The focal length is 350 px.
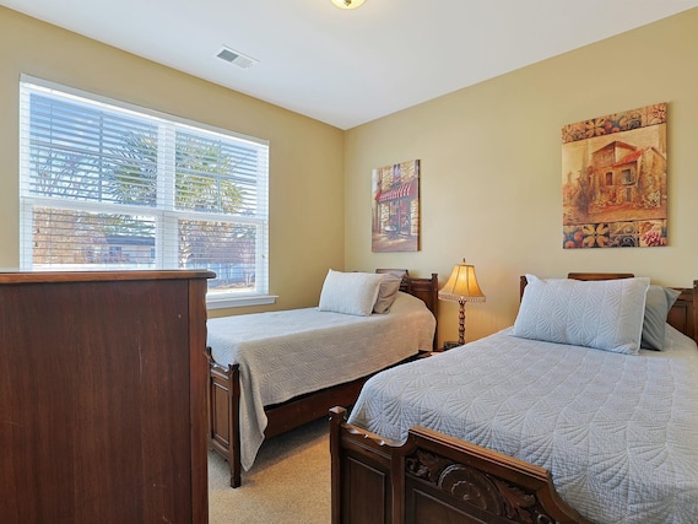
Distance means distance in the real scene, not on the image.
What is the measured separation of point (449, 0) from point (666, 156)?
5.43 feet

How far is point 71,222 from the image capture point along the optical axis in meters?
2.48

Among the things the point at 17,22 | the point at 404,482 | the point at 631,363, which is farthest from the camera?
the point at 17,22

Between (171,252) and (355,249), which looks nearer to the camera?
(171,252)

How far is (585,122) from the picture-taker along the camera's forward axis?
246cm

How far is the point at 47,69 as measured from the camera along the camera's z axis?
2353mm

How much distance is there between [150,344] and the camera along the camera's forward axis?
0.76 meters

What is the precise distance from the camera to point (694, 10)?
6.72ft

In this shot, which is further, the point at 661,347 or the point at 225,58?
the point at 225,58

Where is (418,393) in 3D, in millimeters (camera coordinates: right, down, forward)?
(263, 492, 1307)

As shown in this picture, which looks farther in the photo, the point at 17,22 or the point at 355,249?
the point at 355,249

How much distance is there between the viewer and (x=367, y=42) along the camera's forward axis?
2.47 meters

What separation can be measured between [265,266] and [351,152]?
1697mm

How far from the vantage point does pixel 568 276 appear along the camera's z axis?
8.21ft

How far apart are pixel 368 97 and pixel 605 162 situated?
6.69ft

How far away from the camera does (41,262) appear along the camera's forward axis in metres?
2.37

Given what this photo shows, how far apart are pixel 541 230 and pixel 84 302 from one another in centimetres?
284

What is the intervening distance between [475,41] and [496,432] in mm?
2516

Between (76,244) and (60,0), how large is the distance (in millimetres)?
1490

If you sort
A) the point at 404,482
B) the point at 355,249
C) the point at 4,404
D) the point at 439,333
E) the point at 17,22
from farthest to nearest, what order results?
the point at 355,249
the point at 439,333
the point at 17,22
the point at 404,482
the point at 4,404

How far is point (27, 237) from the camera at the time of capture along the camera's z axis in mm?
2318

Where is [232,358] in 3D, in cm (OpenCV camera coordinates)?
(-65, 54, 199)

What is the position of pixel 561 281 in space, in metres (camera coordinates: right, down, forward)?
(1.31, 0.12, 2.12)
